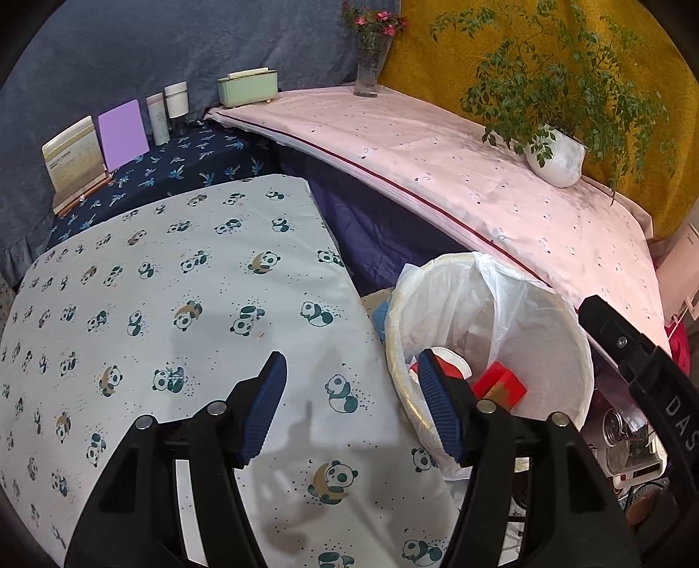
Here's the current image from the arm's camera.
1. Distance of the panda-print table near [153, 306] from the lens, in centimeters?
About 23.4 centimetres.
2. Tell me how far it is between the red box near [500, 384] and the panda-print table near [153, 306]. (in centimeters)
About 43.8 centimetres.
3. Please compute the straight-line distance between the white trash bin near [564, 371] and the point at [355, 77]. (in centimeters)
About 130.3 centimetres.
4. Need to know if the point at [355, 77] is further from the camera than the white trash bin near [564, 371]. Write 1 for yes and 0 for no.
1
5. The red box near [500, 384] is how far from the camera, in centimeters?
About 30.5 centimetres.
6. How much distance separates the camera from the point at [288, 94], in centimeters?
About 77.9 centimetres.
